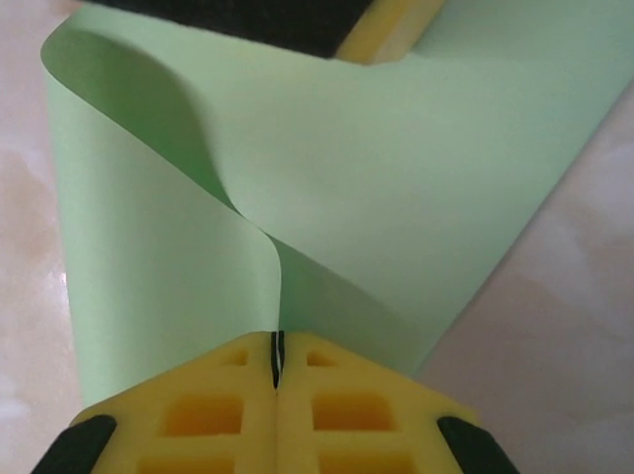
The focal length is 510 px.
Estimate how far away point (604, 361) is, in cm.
8.2
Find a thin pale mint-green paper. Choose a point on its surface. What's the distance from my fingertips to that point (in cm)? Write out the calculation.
Where the fingertips would meet: at (279, 361), depth ≈ 9.3 cm
Thin pale mint-green paper: at (248, 185), depth ≈ 10.0 cm
Ahead = object depth − fingertip depth = 10.0 − 9.3 = 0.7 cm
Right of the fingertips ≈ -0.6 cm
Down from the fingertips ≈ -3.2 cm
Distance = √(ahead² + right² + down²) = √(0.7² + (-0.6)² + (-3.2)²) = 3.3 cm
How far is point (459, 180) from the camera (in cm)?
9.0
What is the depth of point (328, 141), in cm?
9.6
